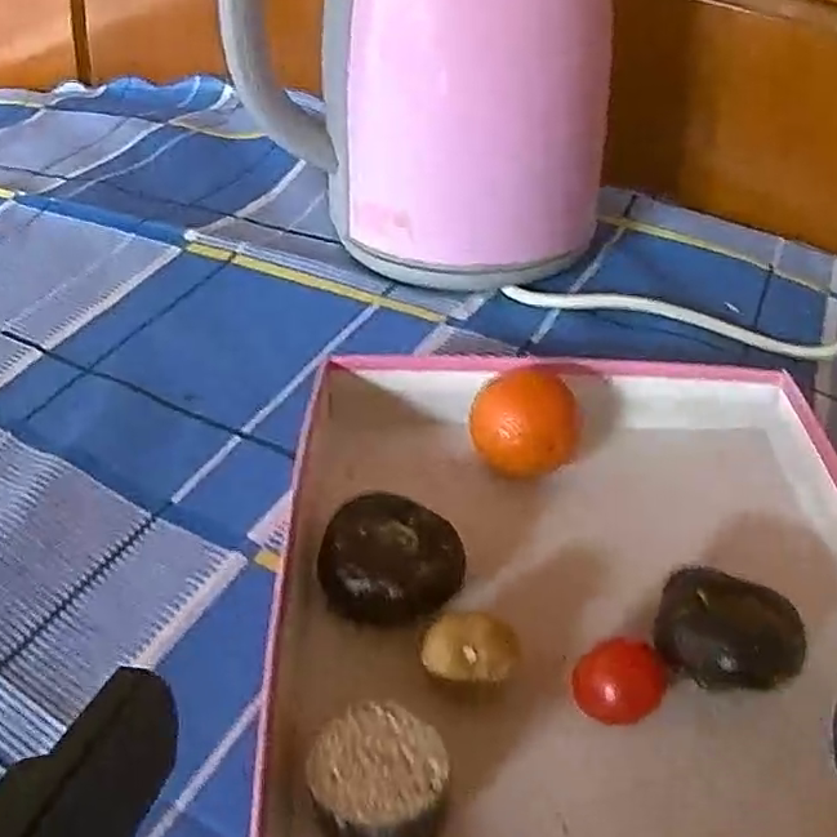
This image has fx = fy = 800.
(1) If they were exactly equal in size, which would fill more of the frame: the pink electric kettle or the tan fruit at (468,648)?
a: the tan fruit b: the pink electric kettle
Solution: a
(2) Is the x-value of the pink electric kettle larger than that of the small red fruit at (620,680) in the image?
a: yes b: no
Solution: b
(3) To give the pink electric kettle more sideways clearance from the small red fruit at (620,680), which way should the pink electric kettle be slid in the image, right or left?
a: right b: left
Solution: b
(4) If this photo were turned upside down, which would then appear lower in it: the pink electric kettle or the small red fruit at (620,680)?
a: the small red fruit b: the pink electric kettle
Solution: b
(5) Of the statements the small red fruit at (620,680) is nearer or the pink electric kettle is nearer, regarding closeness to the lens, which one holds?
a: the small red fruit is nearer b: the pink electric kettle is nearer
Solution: a
